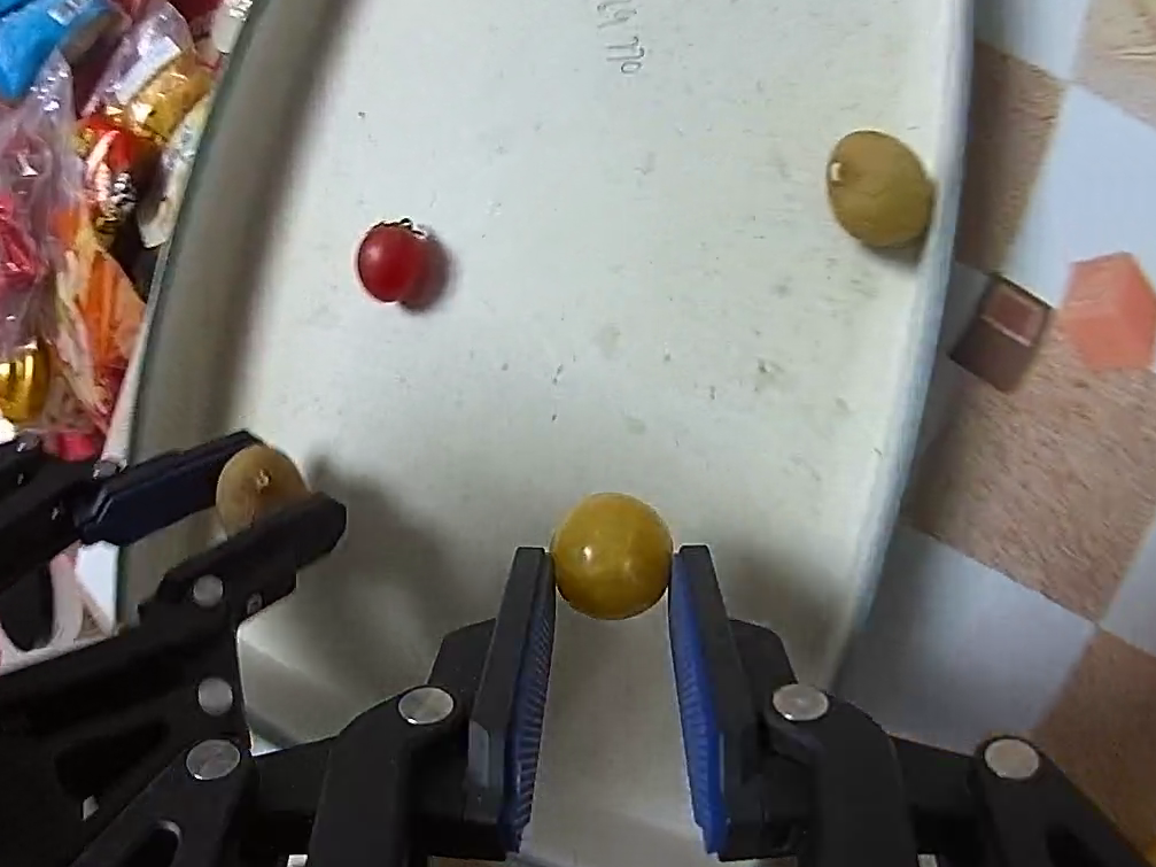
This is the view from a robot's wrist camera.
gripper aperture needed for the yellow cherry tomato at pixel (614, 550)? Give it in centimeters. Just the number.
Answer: 2.1
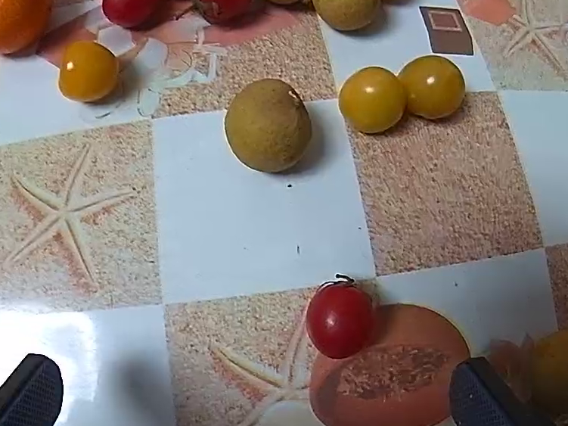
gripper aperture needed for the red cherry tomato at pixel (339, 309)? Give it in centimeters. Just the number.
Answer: 1.9
